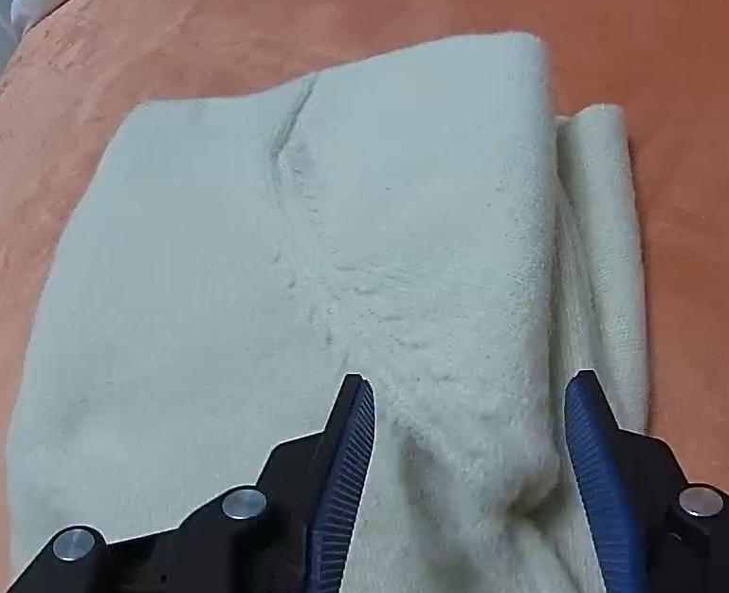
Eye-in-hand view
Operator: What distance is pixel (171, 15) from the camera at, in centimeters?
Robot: 54.8 centimeters
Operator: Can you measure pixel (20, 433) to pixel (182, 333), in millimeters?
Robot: 95 millimeters
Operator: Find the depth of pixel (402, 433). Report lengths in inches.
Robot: 5.8 inches
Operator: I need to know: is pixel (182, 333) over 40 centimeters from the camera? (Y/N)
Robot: N
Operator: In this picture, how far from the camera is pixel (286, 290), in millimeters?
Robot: 185 millimeters
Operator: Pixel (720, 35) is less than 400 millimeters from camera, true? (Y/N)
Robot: Y
